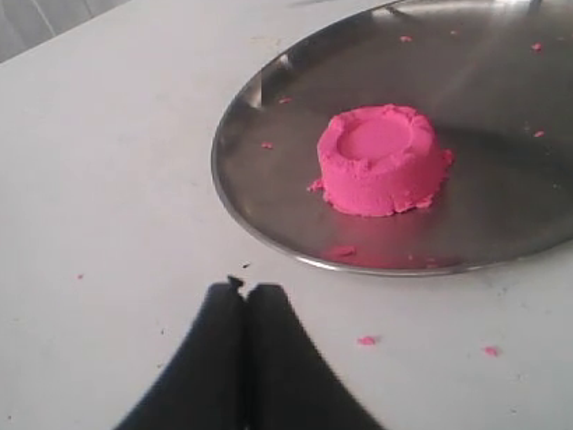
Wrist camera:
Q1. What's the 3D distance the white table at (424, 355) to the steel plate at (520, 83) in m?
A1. Estimated: 0.20 m.

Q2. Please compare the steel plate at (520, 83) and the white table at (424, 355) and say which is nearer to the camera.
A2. I'd say the white table.

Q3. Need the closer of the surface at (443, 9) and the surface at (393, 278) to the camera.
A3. The surface at (393, 278) is nearer the lens.

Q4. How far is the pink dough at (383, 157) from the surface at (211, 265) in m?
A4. 0.11 m or so.

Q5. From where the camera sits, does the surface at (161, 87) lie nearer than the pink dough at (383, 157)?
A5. No.

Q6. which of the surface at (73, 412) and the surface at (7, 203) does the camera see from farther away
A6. The surface at (7, 203) is deeper.

